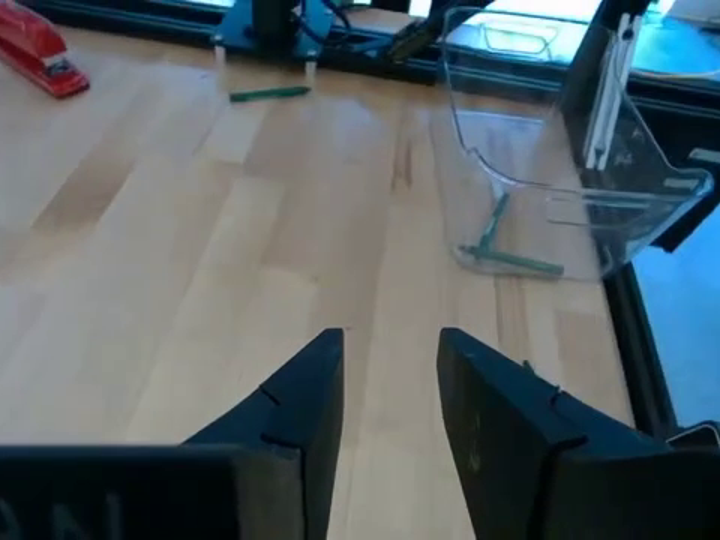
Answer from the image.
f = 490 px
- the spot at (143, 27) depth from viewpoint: 23 in.
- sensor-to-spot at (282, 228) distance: 16 in.
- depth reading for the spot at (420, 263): 16 in.
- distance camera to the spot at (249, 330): 14 in.
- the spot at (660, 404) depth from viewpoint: 14 in.
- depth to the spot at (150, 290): 14 in.
